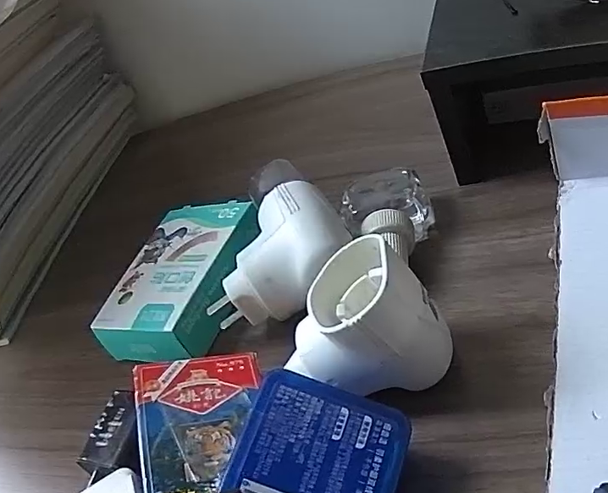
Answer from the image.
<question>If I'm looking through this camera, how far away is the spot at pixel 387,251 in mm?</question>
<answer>241 mm</answer>
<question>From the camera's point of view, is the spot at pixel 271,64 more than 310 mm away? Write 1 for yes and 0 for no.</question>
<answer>1</answer>
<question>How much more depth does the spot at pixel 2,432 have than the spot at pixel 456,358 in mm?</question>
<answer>108 mm</answer>
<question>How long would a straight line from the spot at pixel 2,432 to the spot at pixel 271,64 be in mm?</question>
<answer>391 mm</answer>
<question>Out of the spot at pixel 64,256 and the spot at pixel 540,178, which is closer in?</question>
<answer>the spot at pixel 540,178</answer>
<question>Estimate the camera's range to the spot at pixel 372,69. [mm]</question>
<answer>540 mm</answer>
